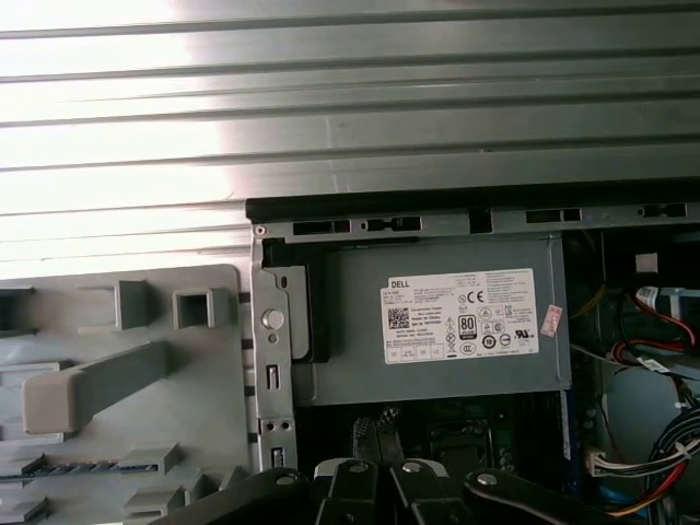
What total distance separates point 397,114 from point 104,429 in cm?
36.6

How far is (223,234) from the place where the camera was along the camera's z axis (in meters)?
0.372

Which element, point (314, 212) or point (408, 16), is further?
point (408, 16)

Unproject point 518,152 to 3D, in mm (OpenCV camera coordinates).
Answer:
(149, -102, 378)

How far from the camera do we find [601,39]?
15.06 inches

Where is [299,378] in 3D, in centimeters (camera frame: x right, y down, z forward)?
(-2.4, 5.4, 21.2)

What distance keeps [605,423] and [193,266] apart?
1.220 feet

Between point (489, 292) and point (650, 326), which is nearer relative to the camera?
point (489, 292)

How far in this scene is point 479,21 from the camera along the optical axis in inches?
15.02

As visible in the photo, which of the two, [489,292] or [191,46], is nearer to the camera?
[489,292]

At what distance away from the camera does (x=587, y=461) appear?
0.335 m

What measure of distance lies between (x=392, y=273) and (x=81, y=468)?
0.316m

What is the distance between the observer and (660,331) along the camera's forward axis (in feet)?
1.050

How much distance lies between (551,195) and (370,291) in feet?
0.323

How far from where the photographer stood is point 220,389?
36.3cm

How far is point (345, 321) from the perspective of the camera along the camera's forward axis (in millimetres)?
214

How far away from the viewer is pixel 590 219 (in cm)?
20.8

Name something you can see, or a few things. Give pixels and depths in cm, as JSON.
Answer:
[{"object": "blue strip", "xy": [66, 467], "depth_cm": 35.1}]
